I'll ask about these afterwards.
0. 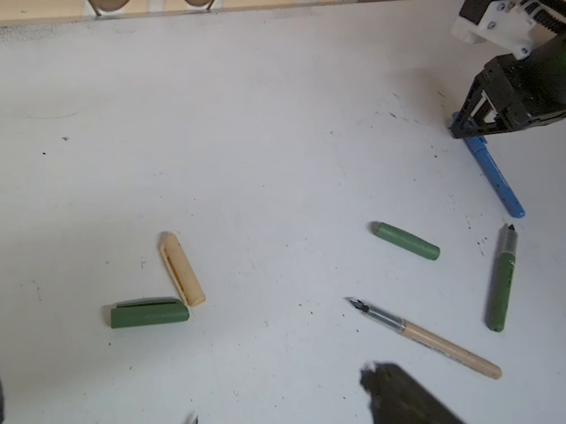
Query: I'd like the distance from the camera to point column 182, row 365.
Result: 0.273 m
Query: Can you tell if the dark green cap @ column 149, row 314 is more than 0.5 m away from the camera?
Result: Nope
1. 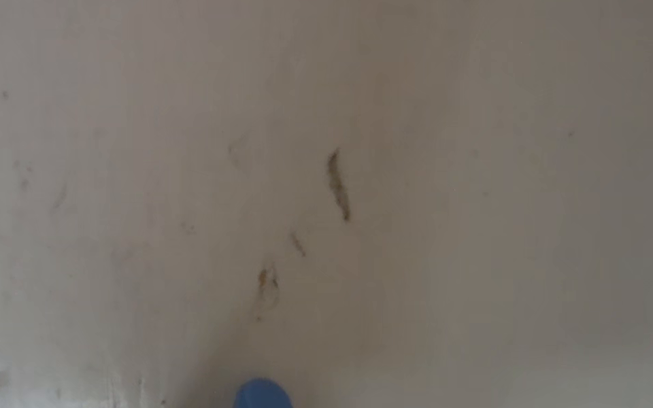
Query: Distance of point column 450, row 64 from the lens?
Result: 0.096 m
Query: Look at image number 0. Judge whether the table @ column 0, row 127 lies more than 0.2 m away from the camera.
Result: Yep
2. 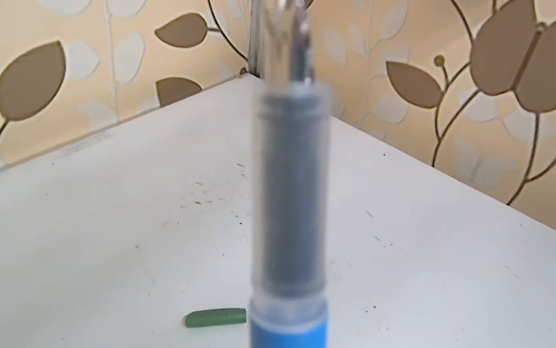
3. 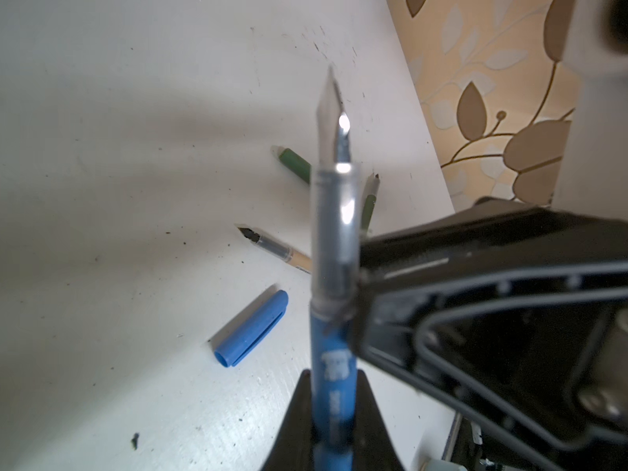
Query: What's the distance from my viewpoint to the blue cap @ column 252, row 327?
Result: 0.174 m
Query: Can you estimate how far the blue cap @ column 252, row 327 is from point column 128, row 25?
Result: 0.195 m
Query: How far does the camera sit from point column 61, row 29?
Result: 0.150 m
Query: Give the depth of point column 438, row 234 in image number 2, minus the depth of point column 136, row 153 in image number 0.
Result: 0.188 m
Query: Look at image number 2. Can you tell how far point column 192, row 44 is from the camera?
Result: 0.748 m
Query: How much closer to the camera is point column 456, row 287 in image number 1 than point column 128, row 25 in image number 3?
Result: 0.070 m
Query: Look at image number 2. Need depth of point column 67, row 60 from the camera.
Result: 0.591 m
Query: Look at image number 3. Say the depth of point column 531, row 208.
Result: 0.082 m
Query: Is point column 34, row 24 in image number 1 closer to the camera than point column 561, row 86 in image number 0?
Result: Yep
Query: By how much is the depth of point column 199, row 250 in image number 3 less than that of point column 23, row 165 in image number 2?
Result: 0.390 m
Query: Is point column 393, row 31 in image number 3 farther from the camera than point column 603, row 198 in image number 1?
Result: Yep
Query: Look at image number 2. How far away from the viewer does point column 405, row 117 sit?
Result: 0.726 m
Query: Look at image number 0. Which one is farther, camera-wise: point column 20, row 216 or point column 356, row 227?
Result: Point column 356, row 227
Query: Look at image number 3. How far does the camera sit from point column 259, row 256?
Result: 0.200 m
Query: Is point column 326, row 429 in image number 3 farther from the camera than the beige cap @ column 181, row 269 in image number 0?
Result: Nope
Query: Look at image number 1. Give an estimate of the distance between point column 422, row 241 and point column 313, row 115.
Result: 0.033 m
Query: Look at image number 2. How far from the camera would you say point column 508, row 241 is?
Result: 0.532 m
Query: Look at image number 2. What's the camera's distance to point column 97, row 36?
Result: 0.610 m
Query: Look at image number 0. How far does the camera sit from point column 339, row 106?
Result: 0.477 m
